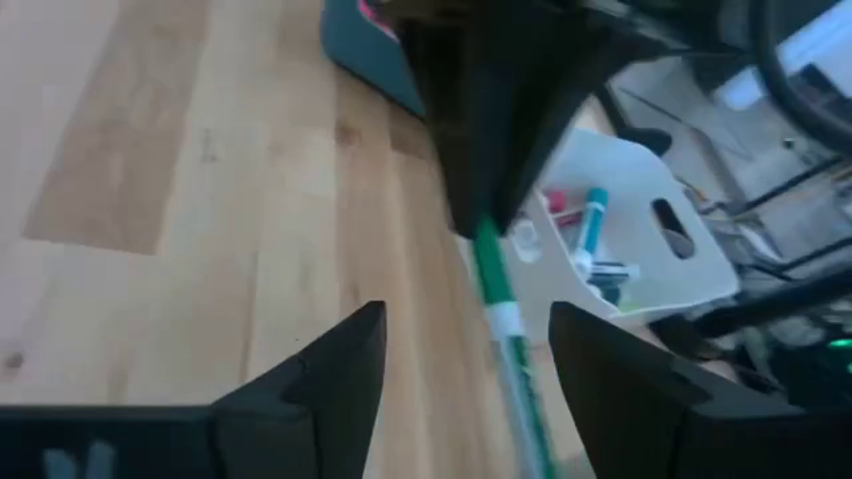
Should you shift left or right to be lined up with the blue marker at x=595, y=197? -> right
How far should I advance the hand so its fingertips are level with the green-and-white marker at x=498, y=297? -> 1.2 inches
Ignoring left-right and up-down, how far ahead of the fingers along the gripper's axis is the blue marker at x=595, y=197? -> 10.1 inches
On which side, left or right, of the fingers is the green-and-white marker at x=498, y=297? -> right
